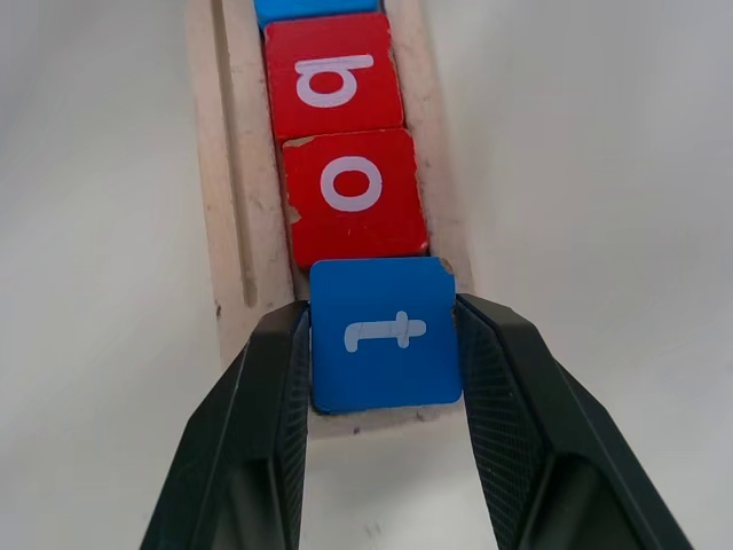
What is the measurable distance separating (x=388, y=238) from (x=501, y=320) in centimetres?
3.5

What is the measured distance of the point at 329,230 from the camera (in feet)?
0.34

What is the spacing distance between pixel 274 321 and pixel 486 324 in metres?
0.04

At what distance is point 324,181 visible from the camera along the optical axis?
0.11m

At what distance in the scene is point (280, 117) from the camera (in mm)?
108

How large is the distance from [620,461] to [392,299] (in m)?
0.05

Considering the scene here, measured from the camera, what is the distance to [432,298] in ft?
0.31

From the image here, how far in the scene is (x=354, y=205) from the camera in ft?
0.34

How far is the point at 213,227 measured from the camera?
0.350ft

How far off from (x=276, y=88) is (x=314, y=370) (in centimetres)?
6.7

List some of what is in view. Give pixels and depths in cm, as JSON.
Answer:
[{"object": "wooden tray", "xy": [228, 219], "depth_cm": 10.6}]

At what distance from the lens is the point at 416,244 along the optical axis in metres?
0.10

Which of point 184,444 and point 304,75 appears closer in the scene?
point 184,444

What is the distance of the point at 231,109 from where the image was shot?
0.365 ft

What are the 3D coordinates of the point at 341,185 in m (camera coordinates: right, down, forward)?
(-0.004, -0.021, 0.106)

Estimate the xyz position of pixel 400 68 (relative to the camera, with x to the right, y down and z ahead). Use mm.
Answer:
(10, -53, 115)

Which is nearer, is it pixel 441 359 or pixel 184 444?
pixel 184 444
